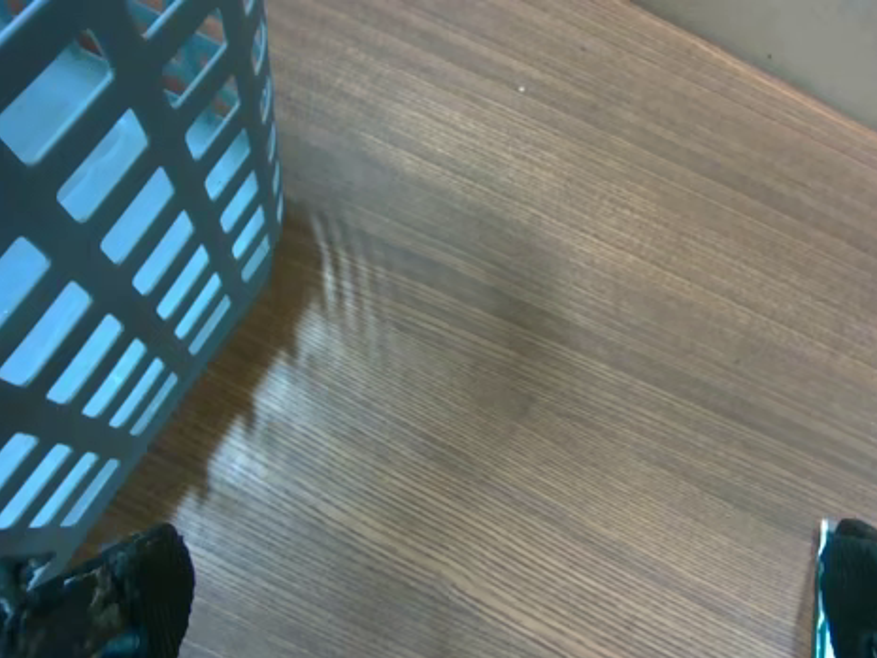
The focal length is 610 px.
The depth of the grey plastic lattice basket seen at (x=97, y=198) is 5.7 inches.
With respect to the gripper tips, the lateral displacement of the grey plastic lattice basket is 3.9 inches left.
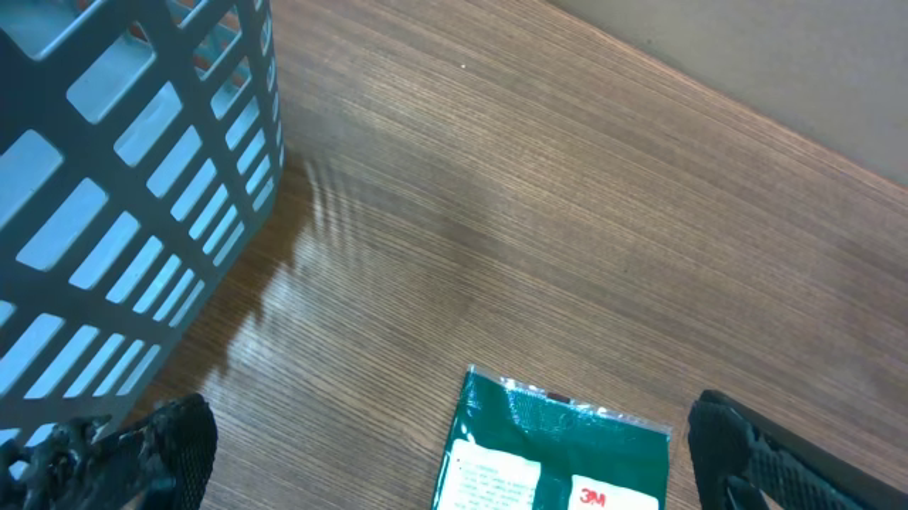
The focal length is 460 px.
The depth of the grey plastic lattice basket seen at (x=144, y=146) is 5.7 inches.
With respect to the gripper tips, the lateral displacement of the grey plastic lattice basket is 3.9 inches left.
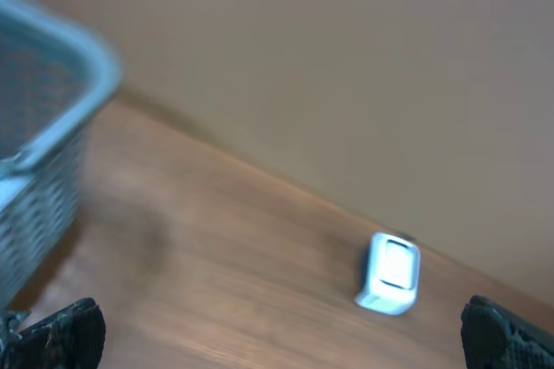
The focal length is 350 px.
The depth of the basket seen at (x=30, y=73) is 15.3 inches.
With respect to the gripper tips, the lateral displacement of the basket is 11.4 inches left.
